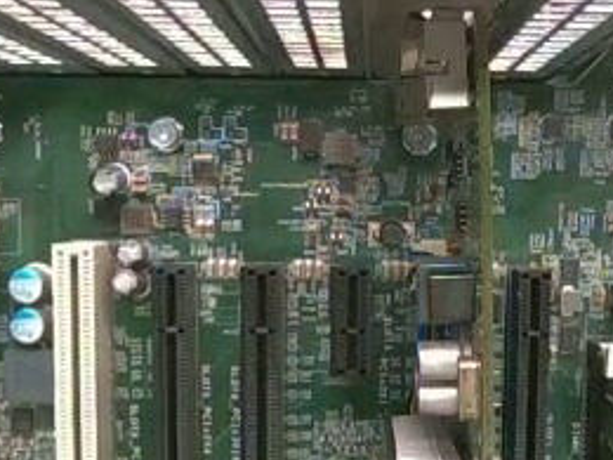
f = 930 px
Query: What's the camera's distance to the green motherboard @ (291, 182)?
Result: 21.7cm.
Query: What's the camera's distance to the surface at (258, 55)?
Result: 18.9cm.
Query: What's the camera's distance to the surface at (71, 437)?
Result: 21.1cm.
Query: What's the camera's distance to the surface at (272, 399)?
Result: 21.8cm.
